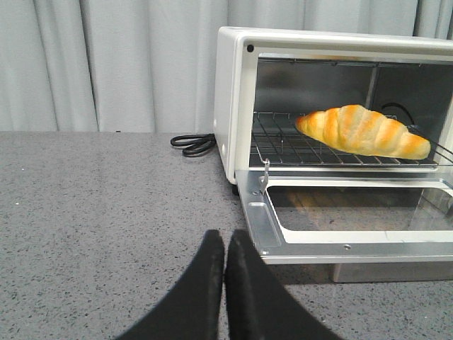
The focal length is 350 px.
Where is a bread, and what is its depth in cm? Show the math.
Location: (352, 129)
Edges: (358, 154), (369, 110)
Size in the image = sqrt((369 - 358)^2 + (154 - 110)^2) = 45 px
Actual size ≈ 5.3 cm
Depth = focal length * actual size / size in the image = 350 * 5.3 / 45 = 41.2 cm
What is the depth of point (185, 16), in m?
0.622
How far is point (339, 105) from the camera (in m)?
0.628
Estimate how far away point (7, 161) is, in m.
0.526
